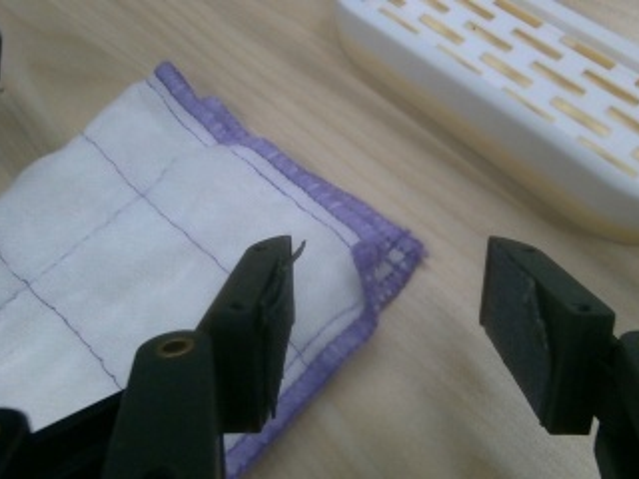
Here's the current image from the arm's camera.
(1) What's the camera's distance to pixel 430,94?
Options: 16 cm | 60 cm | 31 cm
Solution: 16 cm
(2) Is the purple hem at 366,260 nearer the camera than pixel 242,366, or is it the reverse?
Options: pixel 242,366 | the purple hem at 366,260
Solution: pixel 242,366
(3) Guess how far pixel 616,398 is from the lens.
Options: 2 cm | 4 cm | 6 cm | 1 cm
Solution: 6 cm
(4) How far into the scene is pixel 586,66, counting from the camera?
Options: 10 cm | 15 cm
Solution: 15 cm
